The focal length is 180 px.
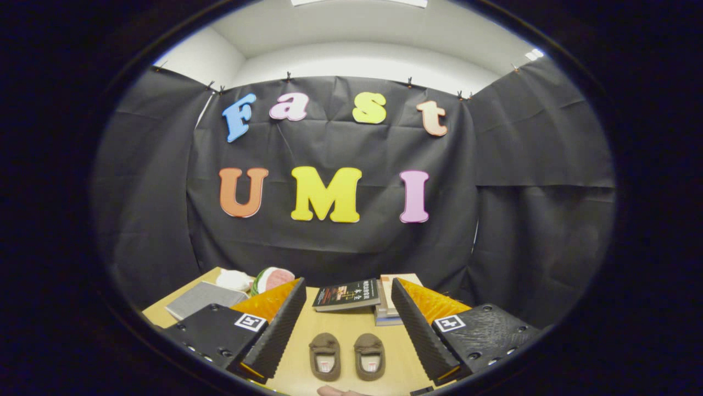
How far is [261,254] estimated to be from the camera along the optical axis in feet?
2.732

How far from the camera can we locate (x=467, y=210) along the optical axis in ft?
2.742

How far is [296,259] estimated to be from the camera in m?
0.844

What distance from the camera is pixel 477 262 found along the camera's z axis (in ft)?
2.465

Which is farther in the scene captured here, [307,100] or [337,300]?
[307,100]

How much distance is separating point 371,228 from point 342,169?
0.368 m

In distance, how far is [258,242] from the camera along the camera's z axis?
0.836 metres

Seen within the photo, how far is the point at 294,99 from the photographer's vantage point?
856 millimetres

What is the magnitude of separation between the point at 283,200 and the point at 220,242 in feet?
1.757

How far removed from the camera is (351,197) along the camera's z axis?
873mm

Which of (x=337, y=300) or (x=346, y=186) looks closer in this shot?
(x=337, y=300)

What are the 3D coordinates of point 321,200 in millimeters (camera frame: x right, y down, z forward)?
(-176, -5, 866)

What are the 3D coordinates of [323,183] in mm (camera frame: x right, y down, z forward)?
(-163, -102, 869)

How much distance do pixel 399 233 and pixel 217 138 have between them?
1.323m

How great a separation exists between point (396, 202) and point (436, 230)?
11.40 inches

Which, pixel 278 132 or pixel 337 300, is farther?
pixel 278 132

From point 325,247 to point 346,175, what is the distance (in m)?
0.427

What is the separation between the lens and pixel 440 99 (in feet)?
2.919

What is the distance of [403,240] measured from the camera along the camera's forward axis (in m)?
0.877

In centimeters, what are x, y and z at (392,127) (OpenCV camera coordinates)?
(20.1, -46.7, 88.5)

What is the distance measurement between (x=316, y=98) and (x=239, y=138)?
545 millimetres
